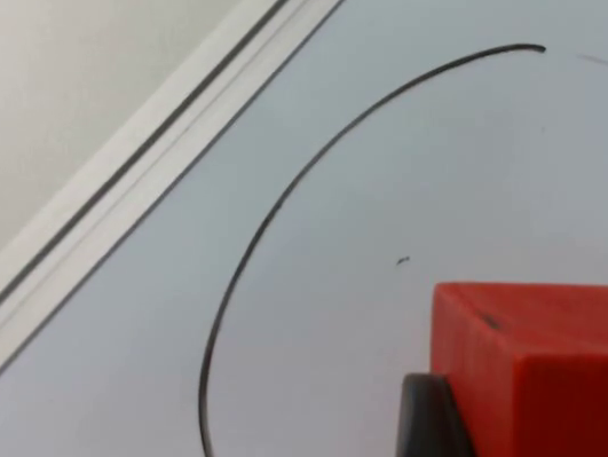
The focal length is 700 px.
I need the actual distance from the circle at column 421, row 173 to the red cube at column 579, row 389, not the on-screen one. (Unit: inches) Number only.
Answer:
3.5
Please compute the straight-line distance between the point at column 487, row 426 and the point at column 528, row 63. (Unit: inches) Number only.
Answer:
4.2
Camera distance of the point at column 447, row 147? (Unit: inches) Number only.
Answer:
6.3
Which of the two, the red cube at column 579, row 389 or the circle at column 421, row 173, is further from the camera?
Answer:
circle
